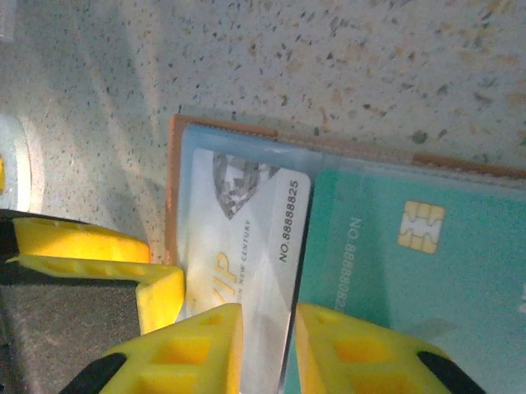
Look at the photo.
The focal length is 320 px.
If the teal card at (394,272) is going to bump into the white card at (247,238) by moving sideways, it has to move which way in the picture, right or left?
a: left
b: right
a
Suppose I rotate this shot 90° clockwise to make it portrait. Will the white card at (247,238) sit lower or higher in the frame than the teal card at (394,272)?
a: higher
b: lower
a
